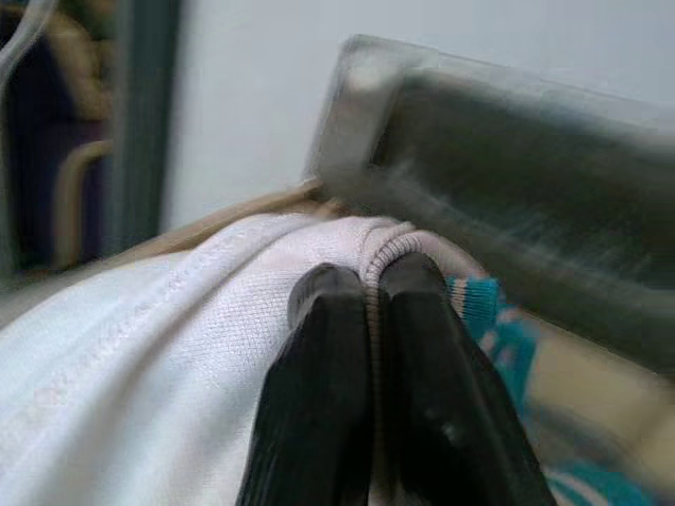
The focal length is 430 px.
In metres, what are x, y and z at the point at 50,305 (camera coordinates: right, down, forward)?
(-0.078, 0.017, 0.116)

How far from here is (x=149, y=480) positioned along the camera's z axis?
0.273ft

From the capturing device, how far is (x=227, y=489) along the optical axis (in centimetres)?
8.0

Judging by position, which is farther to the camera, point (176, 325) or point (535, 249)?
point (535, 249)

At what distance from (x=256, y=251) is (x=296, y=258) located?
0.48 inches

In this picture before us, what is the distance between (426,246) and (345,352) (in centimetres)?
4.1

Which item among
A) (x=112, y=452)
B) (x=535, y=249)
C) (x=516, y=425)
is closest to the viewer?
(x=516, y=425)

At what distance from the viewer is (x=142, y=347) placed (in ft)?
0.30

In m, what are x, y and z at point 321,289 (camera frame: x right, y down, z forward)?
(-0.003, 0.008, 0.081)

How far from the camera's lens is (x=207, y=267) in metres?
0.10

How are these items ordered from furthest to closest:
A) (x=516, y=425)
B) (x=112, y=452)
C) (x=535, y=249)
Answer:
1. (x=535, y=249)
2. (x=112, y=452)
3. (x=516, y=425)

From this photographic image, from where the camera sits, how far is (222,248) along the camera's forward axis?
10.7 cm

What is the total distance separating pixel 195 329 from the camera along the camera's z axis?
9.5cm

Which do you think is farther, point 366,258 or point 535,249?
point 535,249

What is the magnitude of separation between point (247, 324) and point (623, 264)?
0.34 m

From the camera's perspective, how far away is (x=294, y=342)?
0.07 metres

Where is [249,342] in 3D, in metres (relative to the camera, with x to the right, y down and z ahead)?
(-0.019, 0.021, 0.092)

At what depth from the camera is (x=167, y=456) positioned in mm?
85

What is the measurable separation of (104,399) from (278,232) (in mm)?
53

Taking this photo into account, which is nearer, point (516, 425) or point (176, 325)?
point (516, 425)

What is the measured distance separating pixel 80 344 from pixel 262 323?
4.2 centimetres

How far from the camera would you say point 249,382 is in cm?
8.9

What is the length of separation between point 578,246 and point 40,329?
0.36 metres
